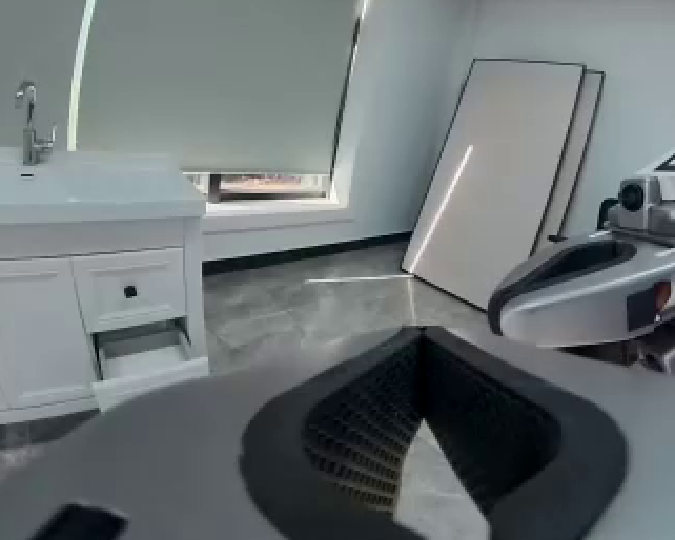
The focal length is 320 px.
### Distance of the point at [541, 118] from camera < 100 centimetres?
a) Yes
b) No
b

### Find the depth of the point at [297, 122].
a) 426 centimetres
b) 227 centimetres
b

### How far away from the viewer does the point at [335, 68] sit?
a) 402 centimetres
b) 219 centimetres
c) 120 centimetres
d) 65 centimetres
b

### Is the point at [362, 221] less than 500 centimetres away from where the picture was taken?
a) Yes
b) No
a

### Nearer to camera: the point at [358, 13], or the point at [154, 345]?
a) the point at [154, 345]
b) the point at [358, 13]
a

